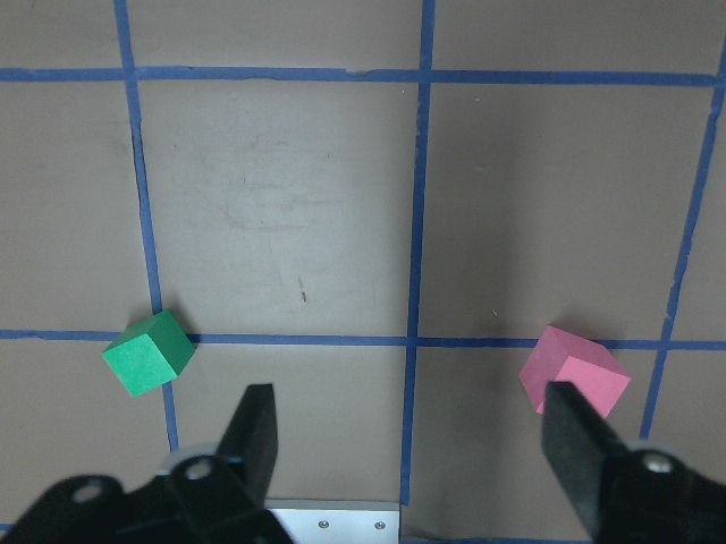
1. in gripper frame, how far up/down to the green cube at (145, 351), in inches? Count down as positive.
3.5
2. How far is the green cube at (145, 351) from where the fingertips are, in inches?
14.0
